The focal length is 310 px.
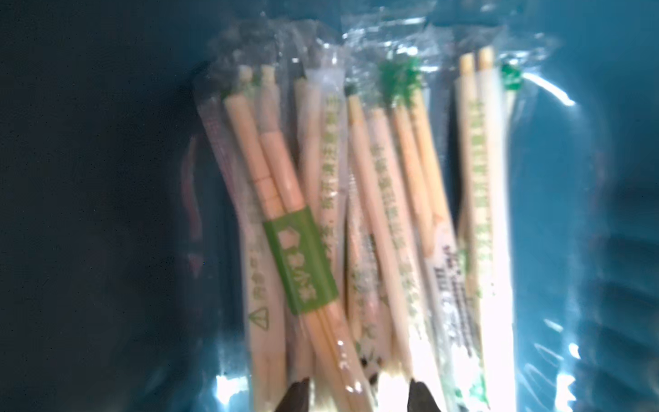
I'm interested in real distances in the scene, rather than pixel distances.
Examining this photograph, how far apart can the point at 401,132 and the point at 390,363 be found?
2.66 inches

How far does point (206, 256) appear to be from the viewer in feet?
0.32

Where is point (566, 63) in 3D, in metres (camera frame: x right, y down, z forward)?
(0.071, -0.040, 0.088)

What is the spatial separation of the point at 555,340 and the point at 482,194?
0.06m

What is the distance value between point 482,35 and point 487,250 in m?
0.06

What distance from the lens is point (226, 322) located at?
104mm

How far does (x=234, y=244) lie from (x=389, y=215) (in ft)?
0.16

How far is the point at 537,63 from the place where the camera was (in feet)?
0.29

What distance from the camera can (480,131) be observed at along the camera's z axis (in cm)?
9.1

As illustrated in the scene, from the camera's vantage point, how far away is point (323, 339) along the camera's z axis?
9.0 cm

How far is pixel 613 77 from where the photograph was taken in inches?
3.25

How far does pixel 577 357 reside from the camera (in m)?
0.11

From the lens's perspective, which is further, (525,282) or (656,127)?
(525,282)

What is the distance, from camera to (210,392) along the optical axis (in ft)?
0.34

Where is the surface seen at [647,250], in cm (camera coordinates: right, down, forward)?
(10.0, 1.3, 8.8)

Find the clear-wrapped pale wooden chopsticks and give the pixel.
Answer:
(384, 195)
